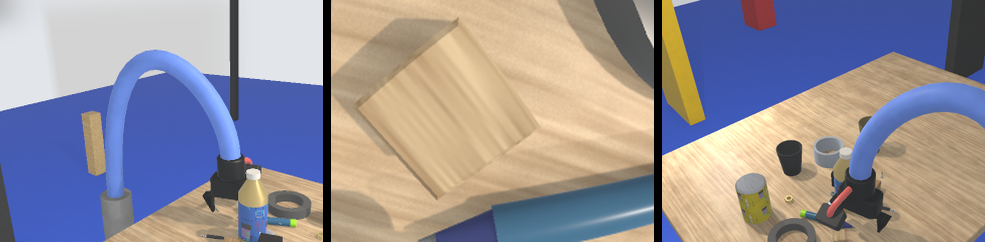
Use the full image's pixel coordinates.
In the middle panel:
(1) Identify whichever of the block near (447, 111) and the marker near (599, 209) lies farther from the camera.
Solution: the marker
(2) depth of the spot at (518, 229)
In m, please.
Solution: around 0.097 m
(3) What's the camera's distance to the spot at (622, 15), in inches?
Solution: around 3.3 in
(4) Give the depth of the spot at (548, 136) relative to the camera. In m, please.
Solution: around 0.108 m
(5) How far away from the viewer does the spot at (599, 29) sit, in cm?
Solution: around 10.0 cm
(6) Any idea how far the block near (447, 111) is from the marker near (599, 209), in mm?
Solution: around 62 mm
